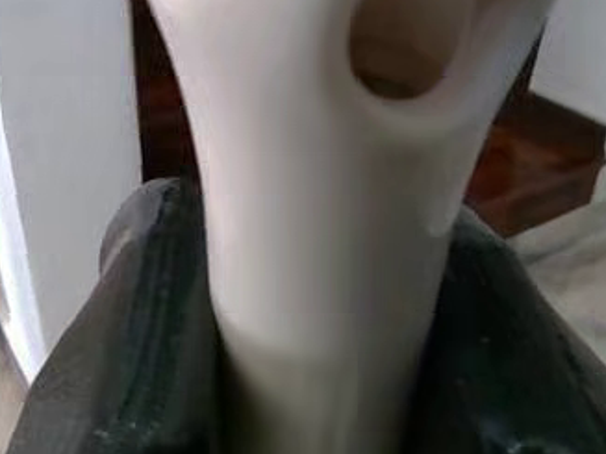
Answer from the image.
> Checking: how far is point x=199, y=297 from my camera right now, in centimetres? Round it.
6 cm
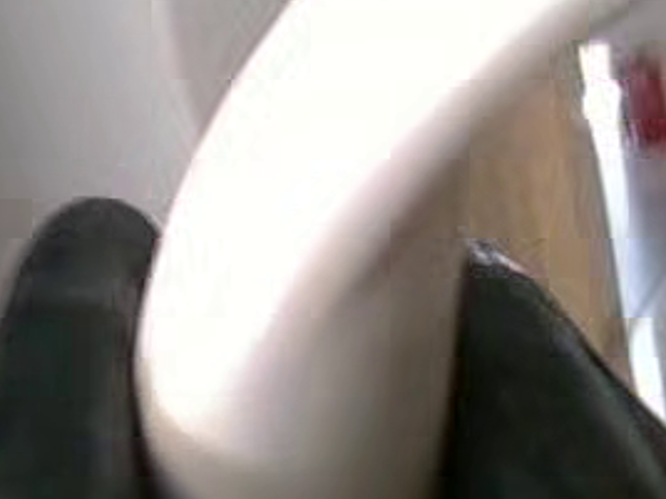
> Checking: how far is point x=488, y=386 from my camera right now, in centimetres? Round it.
7 cm
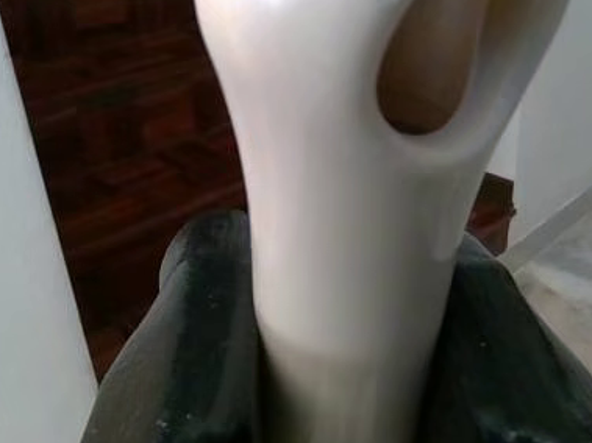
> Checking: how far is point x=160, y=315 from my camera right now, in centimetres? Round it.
7 cm
